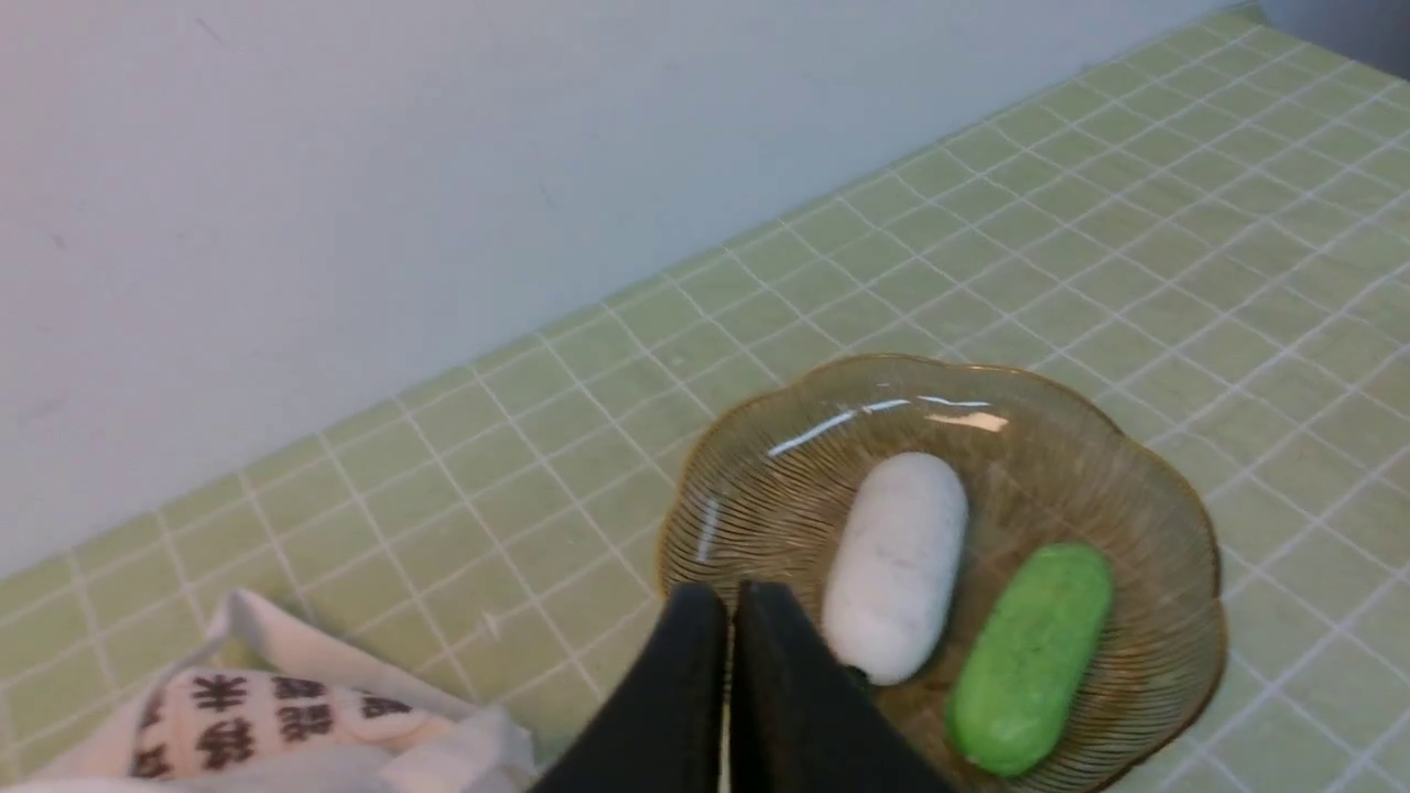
Q1. Guess how far the white oblong vegetable at 888,590 is from the lens. Use cm.
A1. 41.8

Q2. Estimate how far from the lens the cucumber at 1040,634 is. Use cm.
A2. 40.4

Q3. Give your best guess for how wide the white oblong vegetable at 888,590 is. Use cm.
A3. 5.2

